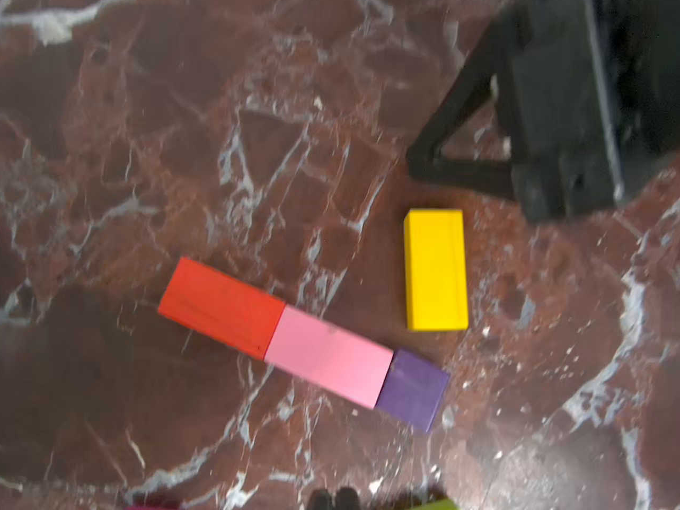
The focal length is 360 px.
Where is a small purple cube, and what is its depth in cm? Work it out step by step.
Location: (413, 390)
Endpoints: (399, 419), (425, 360)
Size in the image = √((425 - 399)² + (419 - 360)²) = 64 px
True size ≈ 3.1 cm
Depth = focal length · true size / size in the image = 360 · 3.1 / 64 = 17.4 cm
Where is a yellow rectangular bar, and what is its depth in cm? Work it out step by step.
Location: (435, 270)
Endpoints: (433, 208), (438, 331)
Size in the image = √((438 - 433)² + (331 - 208)²) = 123 px
True size ≈ 6.2 cm
Depth = focal length · true size / size in the image = 360 · 6.2 / 123 = 18.1 cm
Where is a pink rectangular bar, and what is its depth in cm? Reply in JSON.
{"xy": [328, 366], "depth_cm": 18.0}
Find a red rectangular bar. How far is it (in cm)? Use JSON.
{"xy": [222, 308], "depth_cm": 18.2}
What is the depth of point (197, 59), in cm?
21.5
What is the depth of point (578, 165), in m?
0.10
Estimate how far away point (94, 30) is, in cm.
21.5
